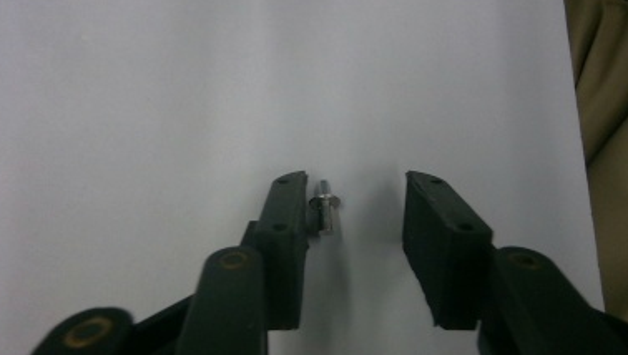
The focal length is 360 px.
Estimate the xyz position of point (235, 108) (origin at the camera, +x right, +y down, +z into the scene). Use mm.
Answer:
(-25, -22, 116)

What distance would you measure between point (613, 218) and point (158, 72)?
191mm

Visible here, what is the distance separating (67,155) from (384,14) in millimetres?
112

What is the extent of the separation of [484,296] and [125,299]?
10.0 centimetres

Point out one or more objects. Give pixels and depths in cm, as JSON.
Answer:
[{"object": "small silver screw", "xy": [328, 208], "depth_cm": 11.0}]

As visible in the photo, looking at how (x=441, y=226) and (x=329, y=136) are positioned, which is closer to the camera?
(x=441, y=226)

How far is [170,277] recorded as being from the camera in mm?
111

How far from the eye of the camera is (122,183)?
0.374 ft

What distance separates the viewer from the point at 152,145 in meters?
0.12

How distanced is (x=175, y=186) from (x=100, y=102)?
3.7cm

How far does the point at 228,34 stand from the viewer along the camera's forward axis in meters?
0.12

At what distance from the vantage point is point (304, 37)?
0.12 meters

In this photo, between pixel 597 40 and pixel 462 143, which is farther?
pixel 597 40

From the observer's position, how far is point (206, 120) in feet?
0.38

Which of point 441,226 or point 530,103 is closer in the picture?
point 441,226

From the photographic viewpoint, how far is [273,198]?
0.262ft

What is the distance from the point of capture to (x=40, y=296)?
11.0 cm

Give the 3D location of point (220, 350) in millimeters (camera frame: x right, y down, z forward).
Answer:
(-12, 22, 47)
